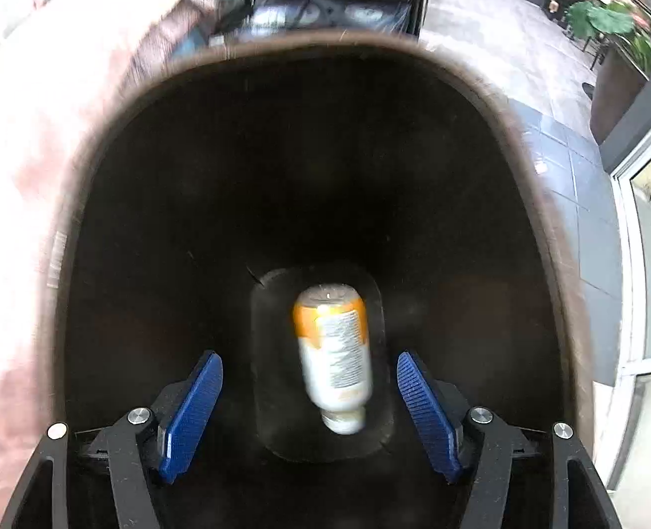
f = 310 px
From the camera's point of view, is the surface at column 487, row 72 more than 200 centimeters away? Nope.
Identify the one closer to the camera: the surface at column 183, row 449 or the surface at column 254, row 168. surface at column 183, row 449
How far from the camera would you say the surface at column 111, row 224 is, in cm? 14.9
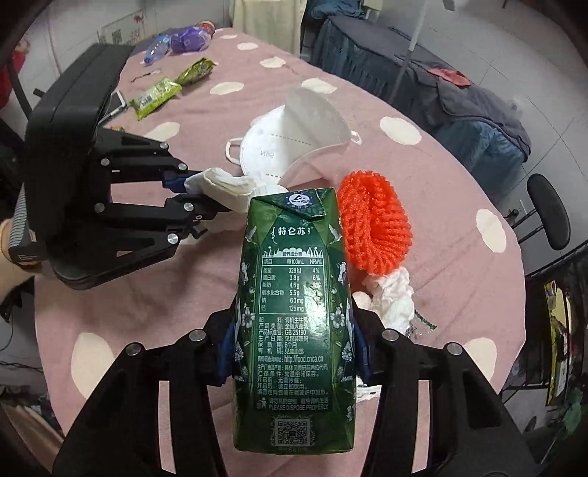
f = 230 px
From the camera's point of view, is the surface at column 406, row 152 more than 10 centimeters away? Yep.
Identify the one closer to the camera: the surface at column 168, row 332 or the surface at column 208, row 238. surface at column 168, row 332
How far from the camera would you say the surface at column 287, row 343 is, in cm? 7.3
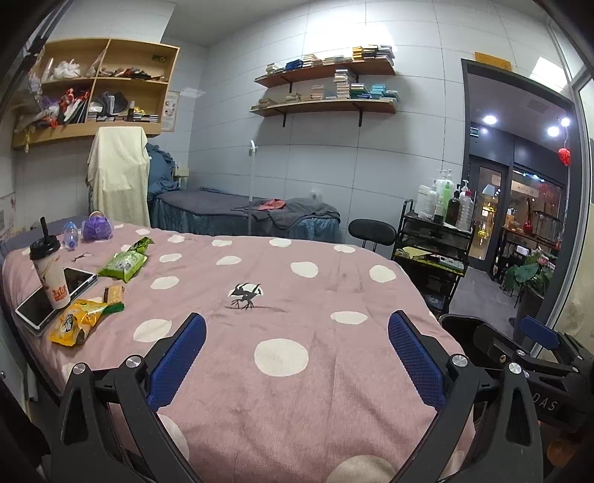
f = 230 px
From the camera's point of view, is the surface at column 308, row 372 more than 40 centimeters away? Nope.
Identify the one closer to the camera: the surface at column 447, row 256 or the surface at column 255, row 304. surface at column 255, row 304
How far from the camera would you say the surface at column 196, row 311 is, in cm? 34.8
